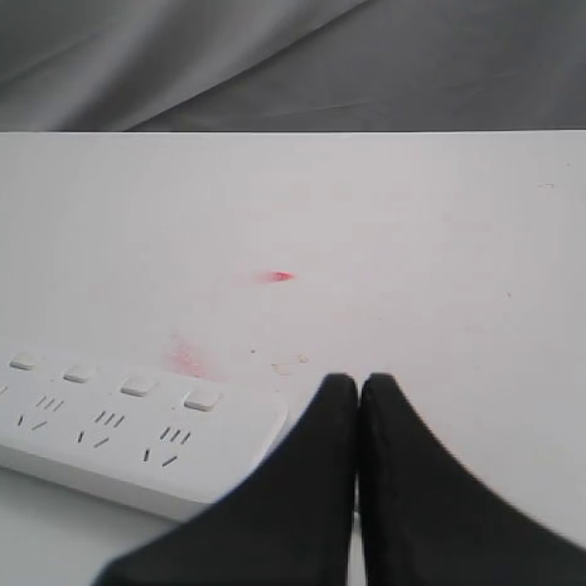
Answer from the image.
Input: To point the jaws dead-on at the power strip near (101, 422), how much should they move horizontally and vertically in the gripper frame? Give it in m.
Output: Left: 0.130 metres and down: 0.113 metres.
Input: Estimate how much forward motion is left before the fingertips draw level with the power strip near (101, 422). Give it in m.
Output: 0.182 metres.
